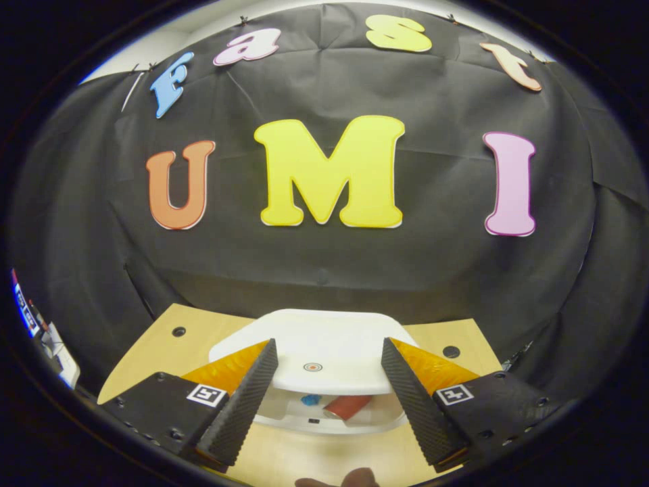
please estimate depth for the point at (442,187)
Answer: ~42.3 cm
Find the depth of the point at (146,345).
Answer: ~44.3 cm
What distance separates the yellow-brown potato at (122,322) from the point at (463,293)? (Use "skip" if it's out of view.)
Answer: skip
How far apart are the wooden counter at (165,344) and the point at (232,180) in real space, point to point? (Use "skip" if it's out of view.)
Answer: ~57.0 cm
